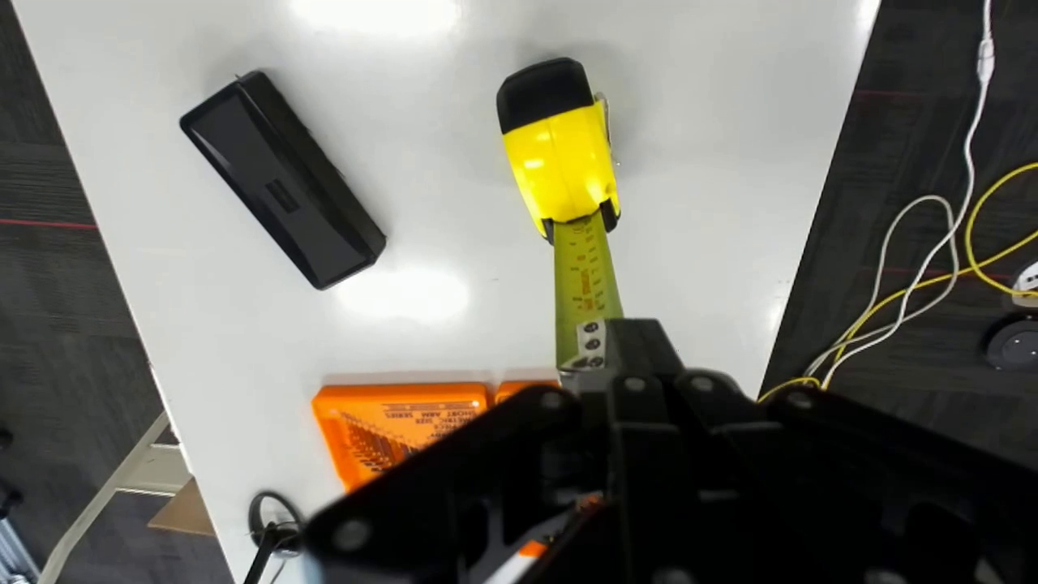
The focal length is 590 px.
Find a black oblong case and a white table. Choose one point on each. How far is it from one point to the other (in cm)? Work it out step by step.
Black oblong case: at (285, 182), depth ≈ 33.0 cm
White table: at (698, 202), depth ≈ 35.3 cm
Difference in the image plane ≈ 23.6 cm
Depth difference = 35.3 - 33.0 = 2.3 cm
Total distance = √(difference in the image plane² + depth difference²) = √(23.6² + 2.3²) = 23.7 cm
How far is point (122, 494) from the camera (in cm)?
204.6
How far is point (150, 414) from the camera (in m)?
1.837
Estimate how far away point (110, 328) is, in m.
1.664
